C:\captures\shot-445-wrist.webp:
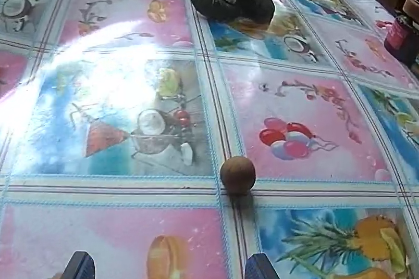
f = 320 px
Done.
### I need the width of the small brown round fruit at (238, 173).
2.1 centimeters

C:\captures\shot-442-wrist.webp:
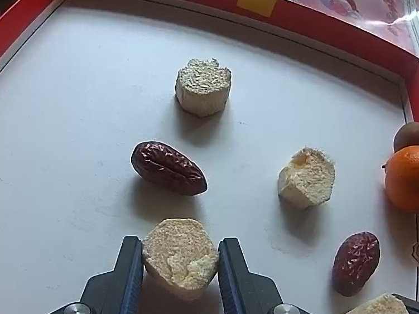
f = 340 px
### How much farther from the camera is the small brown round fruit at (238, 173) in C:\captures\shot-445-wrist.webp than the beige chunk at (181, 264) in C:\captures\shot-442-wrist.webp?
6.7 centimeters

